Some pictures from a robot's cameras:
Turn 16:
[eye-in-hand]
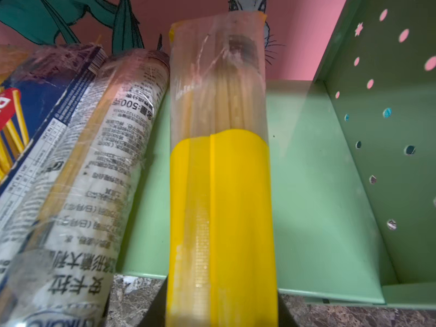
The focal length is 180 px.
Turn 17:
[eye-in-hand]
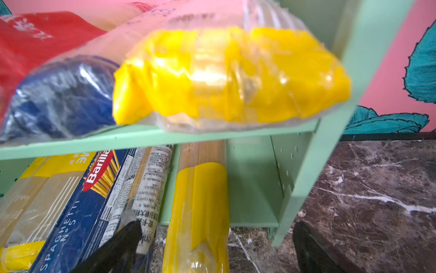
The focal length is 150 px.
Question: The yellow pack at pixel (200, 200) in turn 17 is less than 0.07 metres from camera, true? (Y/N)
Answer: N

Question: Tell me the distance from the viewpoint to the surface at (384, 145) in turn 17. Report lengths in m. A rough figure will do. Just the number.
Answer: 0.34

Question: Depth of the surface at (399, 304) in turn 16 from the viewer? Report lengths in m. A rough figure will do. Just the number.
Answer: 0.09

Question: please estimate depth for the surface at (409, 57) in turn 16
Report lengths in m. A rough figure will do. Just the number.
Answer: 0.11

